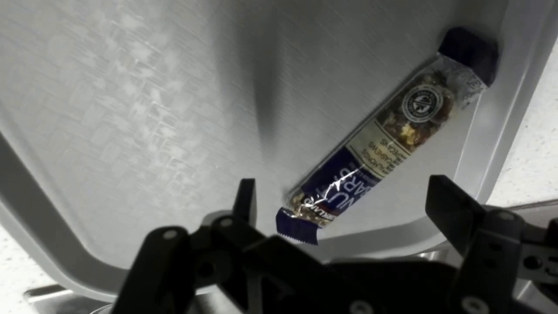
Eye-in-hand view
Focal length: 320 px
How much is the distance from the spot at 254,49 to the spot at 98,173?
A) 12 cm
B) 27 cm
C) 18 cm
A)
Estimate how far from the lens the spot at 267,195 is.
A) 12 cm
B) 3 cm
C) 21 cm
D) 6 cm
C)
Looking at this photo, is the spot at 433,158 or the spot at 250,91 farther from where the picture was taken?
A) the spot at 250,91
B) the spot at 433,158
B)
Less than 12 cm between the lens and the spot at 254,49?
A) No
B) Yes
A)
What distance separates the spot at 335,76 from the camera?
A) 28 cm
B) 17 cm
B)
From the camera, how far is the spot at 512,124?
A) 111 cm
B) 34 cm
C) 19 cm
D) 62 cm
C)
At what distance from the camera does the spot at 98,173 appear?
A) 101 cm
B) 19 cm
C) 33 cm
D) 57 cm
B)
